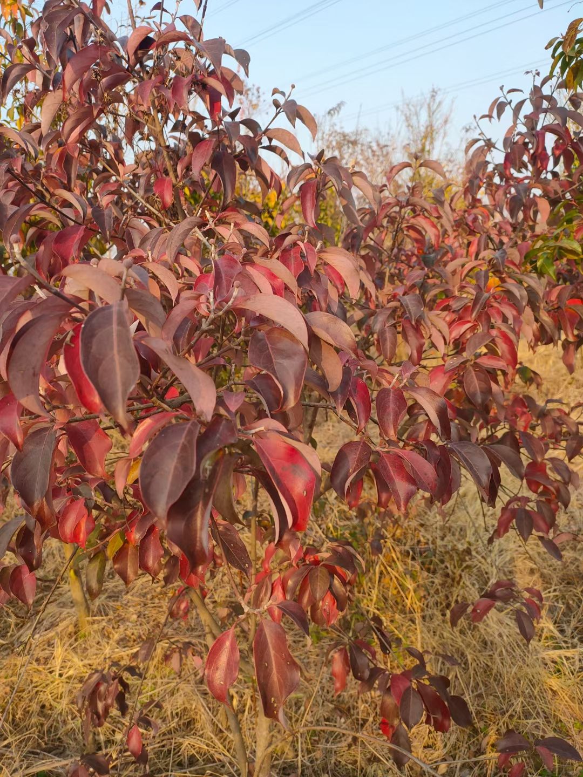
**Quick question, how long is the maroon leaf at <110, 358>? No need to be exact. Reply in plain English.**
Roughly 90 mm.

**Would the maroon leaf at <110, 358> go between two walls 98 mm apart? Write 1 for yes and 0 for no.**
1

